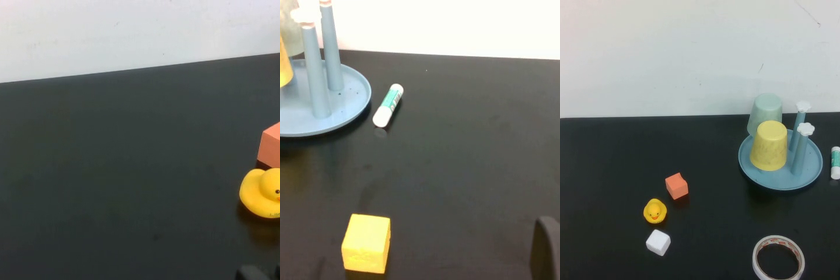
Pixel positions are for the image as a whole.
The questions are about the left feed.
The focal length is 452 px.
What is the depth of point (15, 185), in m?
0.491
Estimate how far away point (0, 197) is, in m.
0.477
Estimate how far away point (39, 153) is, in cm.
53.6
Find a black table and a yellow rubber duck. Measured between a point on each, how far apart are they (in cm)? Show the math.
Black table: pixel (101, 216), depth ~ 44.4 cm
Yellow rubber duck: pixel (267, 194), depth ~ 41.7 cm
Offset across the image ~ 15.3 cm
Depth offset = 44.4 - 41.7 = 2.7 cm
Straight-line distance = sqrt(offset across the image**2 + depth offset**2) = sqrt(15.3**2 + 2.7**2) = 15.5 cm
